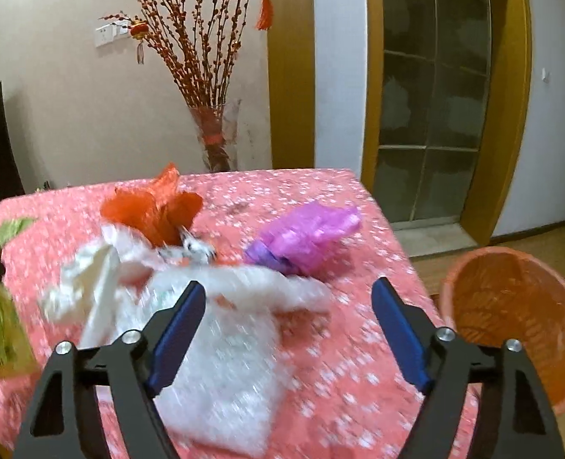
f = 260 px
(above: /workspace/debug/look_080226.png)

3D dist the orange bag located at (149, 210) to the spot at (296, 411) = 27.4 cm
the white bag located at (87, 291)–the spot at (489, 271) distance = 51.8 cm
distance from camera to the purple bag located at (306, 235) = 25.8 cm
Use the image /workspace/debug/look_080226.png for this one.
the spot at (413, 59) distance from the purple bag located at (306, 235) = 129.6 cm
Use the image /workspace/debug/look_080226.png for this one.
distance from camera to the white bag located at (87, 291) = 17.5 cm
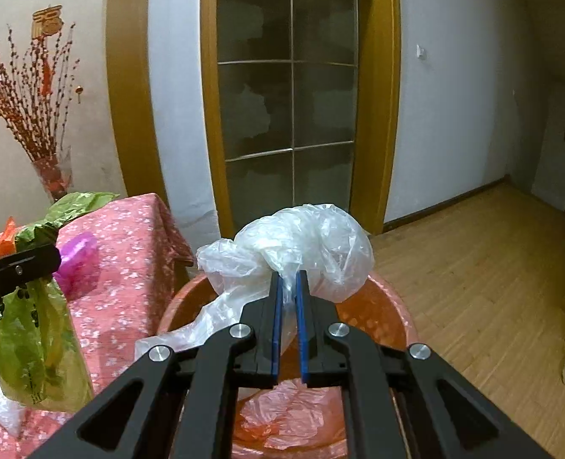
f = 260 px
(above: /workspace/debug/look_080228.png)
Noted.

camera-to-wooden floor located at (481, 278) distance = 124.5 cm
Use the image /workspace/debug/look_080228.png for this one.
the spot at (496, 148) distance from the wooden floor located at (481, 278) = 189.1 cm
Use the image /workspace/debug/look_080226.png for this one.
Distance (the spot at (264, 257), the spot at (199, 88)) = 46.6 cm
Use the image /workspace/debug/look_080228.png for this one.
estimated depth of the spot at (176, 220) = 105.9 cm
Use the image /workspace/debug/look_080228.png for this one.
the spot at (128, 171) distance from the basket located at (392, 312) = 98.2 cm
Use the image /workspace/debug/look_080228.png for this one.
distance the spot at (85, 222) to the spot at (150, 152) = 52.6 cm
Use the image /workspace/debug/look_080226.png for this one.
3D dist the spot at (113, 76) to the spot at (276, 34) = 64.2 cm
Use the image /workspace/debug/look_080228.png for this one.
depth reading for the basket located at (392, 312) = 27.3 cm
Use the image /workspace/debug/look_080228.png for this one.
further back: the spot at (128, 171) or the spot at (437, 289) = the spot at (437, 289)
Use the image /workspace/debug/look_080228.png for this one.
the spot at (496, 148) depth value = 209.1 cm
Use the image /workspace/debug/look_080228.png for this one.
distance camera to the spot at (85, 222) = 42.6 cm
